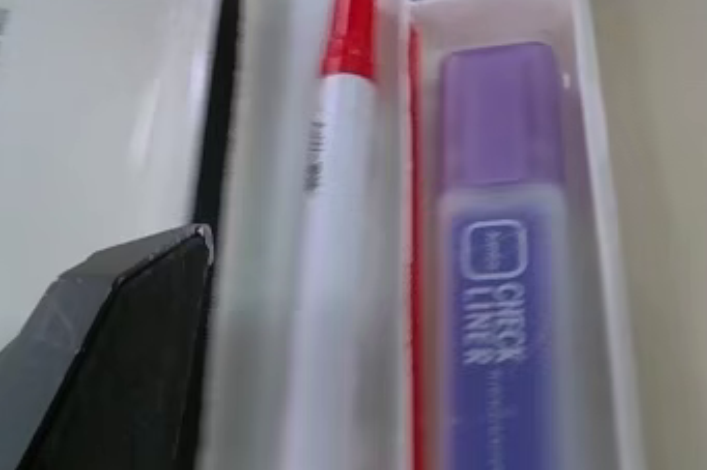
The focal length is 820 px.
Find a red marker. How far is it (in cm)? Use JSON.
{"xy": [316, 444], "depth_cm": 15.0}
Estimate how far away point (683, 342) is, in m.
0.152
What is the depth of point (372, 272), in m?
0.166
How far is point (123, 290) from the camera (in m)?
0.078
